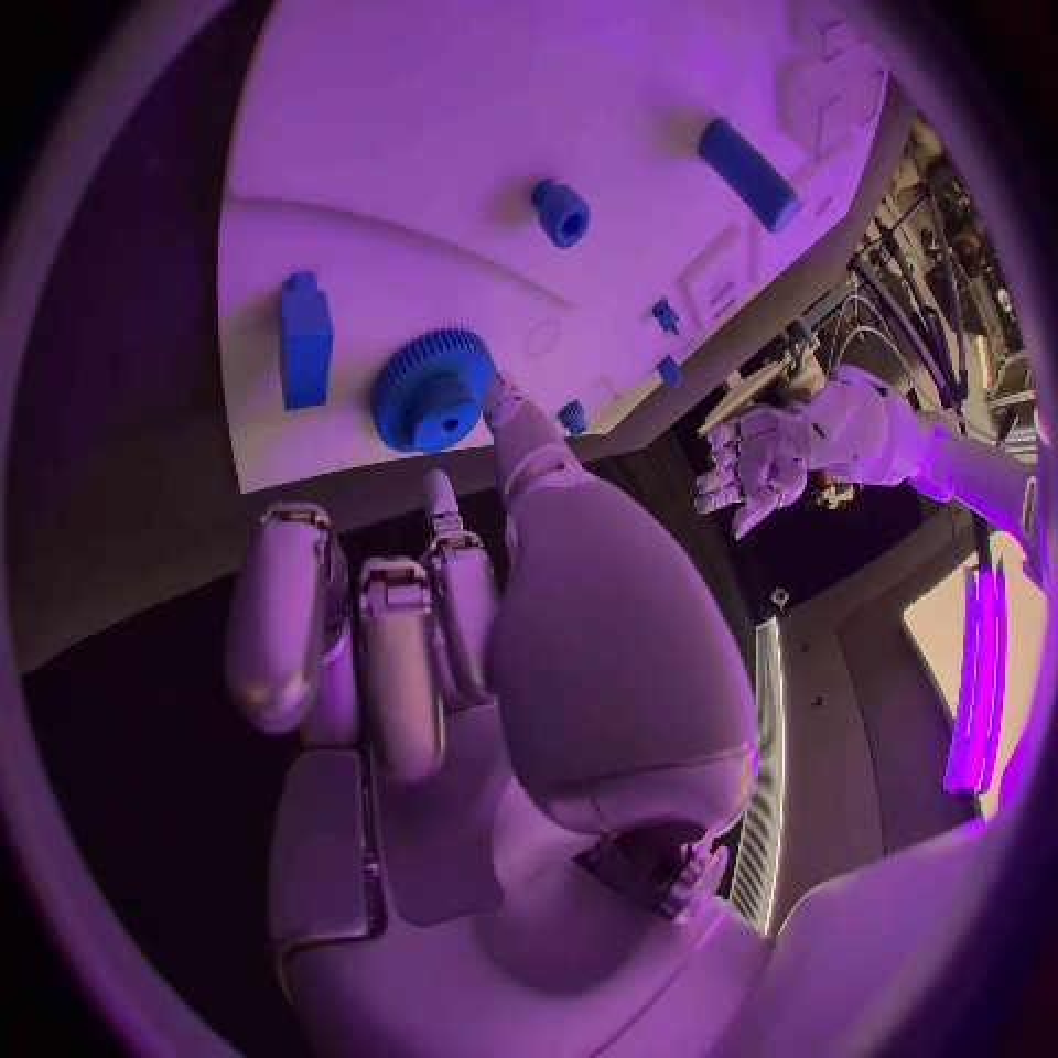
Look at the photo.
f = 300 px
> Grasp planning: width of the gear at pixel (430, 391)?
5.6 centimeters
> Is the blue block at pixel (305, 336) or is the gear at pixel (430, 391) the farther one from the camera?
The gear
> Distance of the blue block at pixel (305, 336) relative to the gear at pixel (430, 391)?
6.5 centimeters
